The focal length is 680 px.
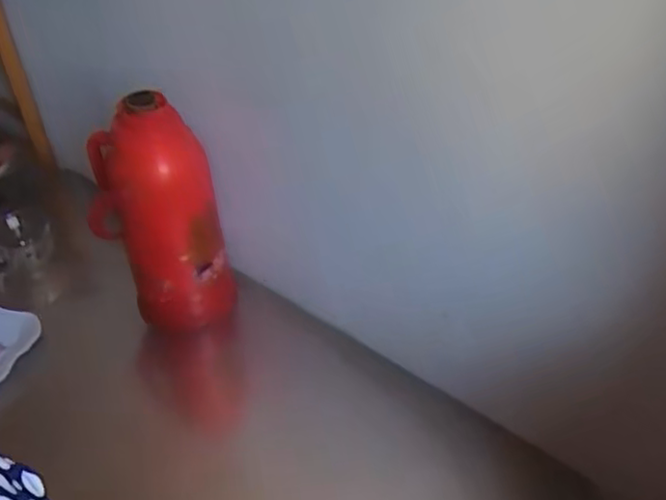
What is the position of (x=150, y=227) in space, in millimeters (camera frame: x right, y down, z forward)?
(-274, -34, 1017)

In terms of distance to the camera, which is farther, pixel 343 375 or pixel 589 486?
pixel 343 375

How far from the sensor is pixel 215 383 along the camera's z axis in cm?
111.2

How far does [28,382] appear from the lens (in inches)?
45.49

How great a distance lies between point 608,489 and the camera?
35.01 inches

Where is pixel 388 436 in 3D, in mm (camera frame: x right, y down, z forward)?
(88, 296, 1076)

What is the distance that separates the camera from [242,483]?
1097 millimetres

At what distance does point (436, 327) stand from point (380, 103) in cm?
52.7

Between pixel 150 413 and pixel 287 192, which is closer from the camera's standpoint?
pixel 287 192

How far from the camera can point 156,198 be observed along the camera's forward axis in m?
0.989

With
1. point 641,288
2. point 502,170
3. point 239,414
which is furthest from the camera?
point 239,414

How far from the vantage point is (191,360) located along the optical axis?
3.689 ft

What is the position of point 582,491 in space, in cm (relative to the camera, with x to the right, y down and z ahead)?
(33.6, 32.5, 91.5)

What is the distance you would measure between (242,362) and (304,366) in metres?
0.103

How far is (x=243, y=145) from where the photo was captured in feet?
3.165

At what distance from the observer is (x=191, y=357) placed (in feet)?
3.689

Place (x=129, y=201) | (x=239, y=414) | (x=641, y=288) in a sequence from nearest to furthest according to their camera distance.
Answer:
(x=641, y=288), (x=129, y=201), (x=239, y=414)

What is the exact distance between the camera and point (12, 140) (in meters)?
1.503

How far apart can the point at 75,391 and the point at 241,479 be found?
0.326m

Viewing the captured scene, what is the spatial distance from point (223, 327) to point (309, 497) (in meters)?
0.303

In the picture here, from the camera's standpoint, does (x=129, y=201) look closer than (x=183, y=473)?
Yes

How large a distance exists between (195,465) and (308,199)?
49.9 cm

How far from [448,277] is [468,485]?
1.058 feet
